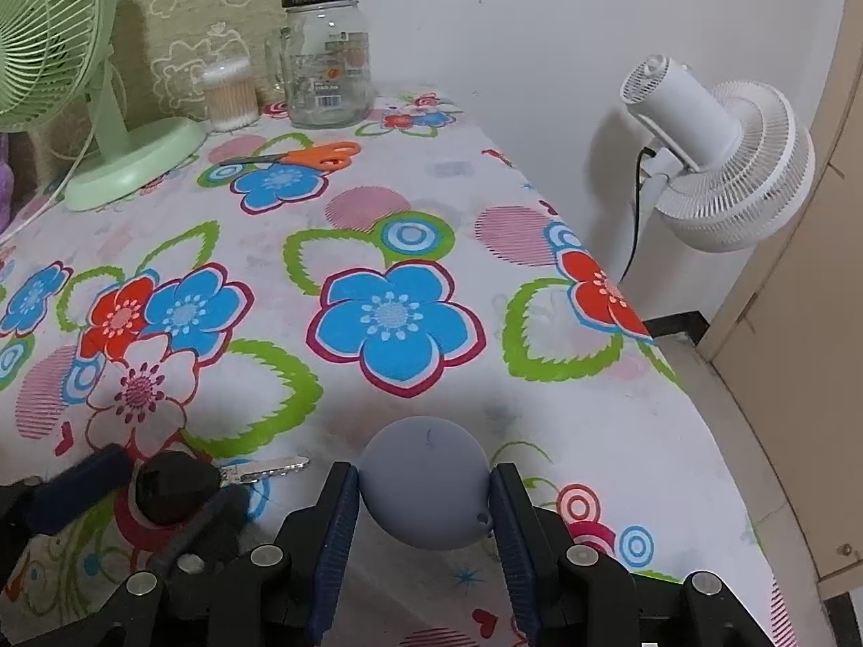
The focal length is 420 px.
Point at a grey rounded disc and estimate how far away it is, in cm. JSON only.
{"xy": [424, 473], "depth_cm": 11.8}
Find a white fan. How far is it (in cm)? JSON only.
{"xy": [734, 168], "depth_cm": 38.2}
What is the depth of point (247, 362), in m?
0.18
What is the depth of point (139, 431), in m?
0.16
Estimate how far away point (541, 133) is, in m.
0.55
